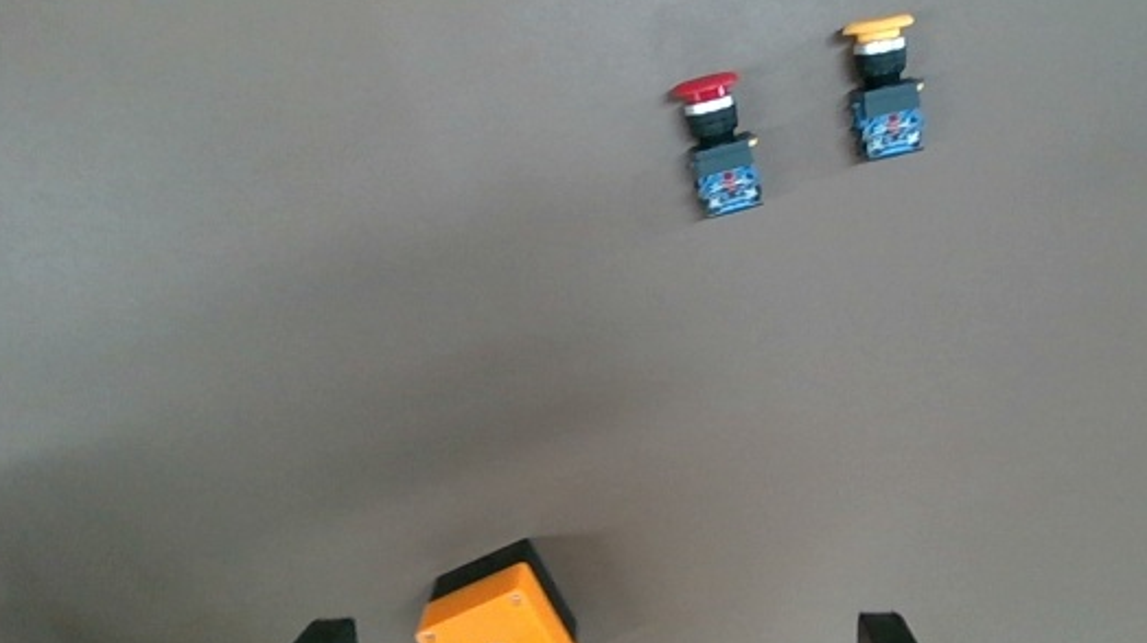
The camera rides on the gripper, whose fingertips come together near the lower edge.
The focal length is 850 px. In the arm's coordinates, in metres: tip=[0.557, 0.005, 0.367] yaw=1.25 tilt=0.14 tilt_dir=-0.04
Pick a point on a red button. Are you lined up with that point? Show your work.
Red button: at (710, 88)
Spot straight below the gripper: (616, 273)
Error right in the image ≈ 0.055 m
Error up in the image ≈ 0.109 m
Image right, in the arm's axes = (cos(yaw), sin(yaw)) = (cos(1.25), sin(1.25)) = (0.315, 0.949)
Image up, in the arm's axes = (-sin(yaw), cos(yaw)) = (-0.949, 0.315)
Move = error right * image right + error up * image up = 0.055 * (0.315, 0.949) + 0.109 * (-0.949, 0.315) = (-0.086, 0.087) m
Target = tip + move = (0.557, 0.005) + (-0.086, 0.087) = (0.471, 0.092) m
Distance to move = sqrt((-0.086)^2 + 0.087^2) = 0.122 m
Lined up (within 0.02 m)? 0.122 >= 0.02, so no
